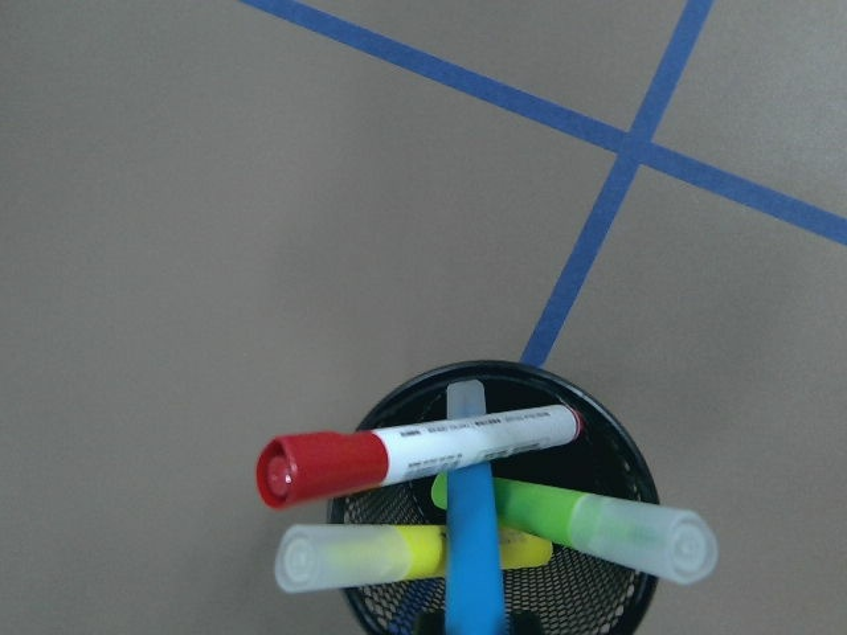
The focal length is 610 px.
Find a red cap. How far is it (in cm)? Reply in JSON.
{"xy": [301, 468], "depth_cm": 11.6}
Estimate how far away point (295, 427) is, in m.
0.273
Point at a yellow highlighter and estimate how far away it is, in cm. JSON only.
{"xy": [319, 556], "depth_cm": 13.1}
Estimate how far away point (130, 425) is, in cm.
28.5
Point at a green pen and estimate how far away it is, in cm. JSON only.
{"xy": [668, 543], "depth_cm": 12.0}
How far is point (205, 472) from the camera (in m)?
0.278
